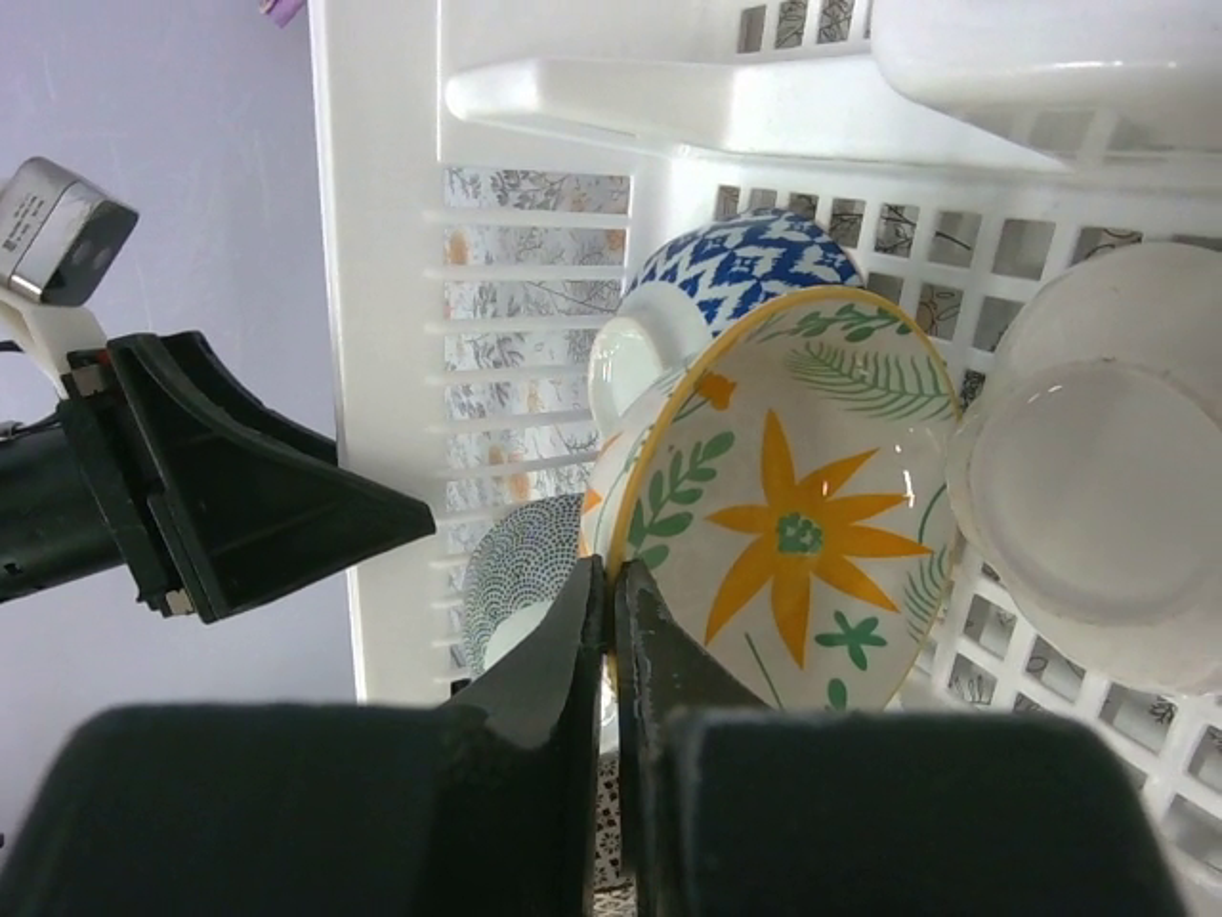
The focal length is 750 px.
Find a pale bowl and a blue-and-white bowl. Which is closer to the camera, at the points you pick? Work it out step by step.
Pale bowl: pixel (1098, 497), depth ≈ 13.1 cm
Blue-and-white bowl: pixel (736, 258), depth ≈ 23.3 cm
Depths: 13.1 < 23.3
Closer: pale bowl
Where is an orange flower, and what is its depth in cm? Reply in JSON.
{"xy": [802, 535], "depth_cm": 20.5}
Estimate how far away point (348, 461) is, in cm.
29.0
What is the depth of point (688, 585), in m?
0.185
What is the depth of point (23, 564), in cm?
25.2
